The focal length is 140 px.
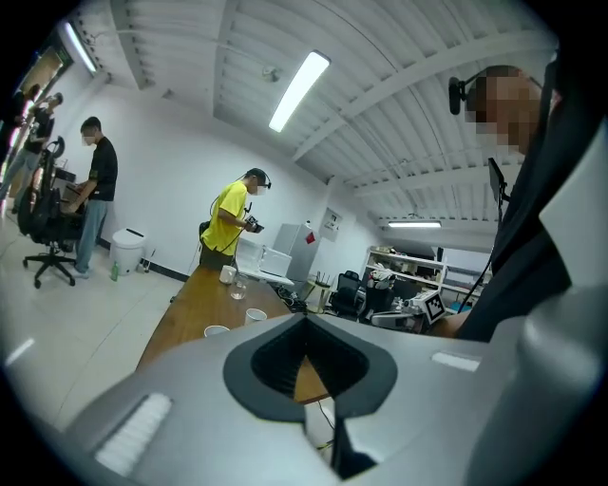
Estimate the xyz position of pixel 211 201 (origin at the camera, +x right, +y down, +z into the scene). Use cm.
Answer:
(-144.6, -62.1, 199.7)

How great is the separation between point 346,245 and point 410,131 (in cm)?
255.1

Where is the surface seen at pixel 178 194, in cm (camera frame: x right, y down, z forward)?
(-191.6, -72.1, 172.9)

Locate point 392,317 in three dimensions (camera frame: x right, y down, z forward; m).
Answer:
(0.214, 0.183, 0.287)

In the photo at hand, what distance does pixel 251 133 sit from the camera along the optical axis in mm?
2164

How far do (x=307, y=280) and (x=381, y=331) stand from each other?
2.42m

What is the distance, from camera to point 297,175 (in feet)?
8.81

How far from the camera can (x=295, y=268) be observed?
2158mm

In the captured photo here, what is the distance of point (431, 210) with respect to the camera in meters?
2.50

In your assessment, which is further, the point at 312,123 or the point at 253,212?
the point at 253,212

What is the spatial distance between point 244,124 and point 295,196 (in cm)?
167.6

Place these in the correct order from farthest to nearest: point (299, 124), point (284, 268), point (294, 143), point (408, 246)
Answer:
point (408, 246), point (294, 143), point (299, 124), point (284, 268)

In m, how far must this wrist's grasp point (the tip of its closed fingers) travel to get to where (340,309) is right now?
2.85

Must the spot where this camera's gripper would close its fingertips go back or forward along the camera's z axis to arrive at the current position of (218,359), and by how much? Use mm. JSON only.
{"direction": "back", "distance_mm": 56}

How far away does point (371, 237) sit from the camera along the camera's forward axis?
3895mm

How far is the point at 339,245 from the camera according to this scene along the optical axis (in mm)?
3103

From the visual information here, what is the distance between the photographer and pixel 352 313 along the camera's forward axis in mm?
2473

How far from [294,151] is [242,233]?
1871mm

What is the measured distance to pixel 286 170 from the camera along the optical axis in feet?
8.40

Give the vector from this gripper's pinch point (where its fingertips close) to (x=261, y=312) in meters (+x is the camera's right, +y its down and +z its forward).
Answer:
(-0.164, 0.217, 0.386)

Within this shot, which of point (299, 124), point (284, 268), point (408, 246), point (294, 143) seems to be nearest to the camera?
point (284, 268)

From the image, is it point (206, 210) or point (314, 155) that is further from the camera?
point (314, 155)

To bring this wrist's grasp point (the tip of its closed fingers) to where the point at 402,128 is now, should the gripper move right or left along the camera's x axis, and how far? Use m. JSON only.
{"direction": "right", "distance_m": 1.229}

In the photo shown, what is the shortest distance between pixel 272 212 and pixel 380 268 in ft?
9.84

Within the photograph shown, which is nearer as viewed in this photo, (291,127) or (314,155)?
(291,127)

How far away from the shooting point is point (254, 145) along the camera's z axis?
7.280 feet

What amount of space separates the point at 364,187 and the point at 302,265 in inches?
84.33
